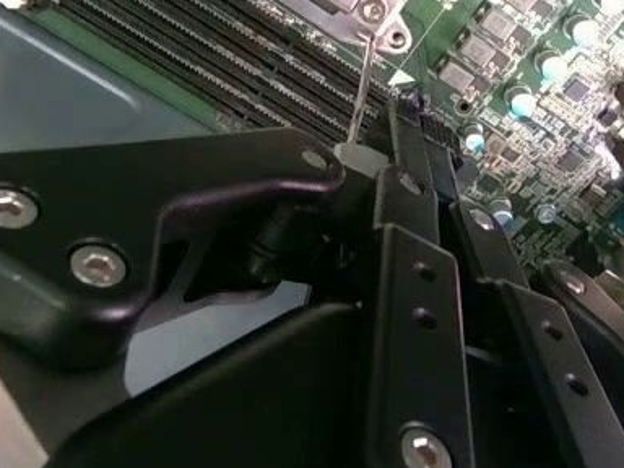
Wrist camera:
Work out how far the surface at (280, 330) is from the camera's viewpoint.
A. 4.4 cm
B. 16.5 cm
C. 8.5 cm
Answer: C. 8.5 cm
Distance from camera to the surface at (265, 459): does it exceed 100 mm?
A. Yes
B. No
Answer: B. No
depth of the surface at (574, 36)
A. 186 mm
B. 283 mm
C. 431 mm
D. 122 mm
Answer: A. 186 mm
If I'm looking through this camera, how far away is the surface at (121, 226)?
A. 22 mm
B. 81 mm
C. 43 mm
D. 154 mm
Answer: B. 81 mm
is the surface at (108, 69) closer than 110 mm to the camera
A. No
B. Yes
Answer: A. No
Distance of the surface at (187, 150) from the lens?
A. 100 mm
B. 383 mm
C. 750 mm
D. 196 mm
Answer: A. 100 mm
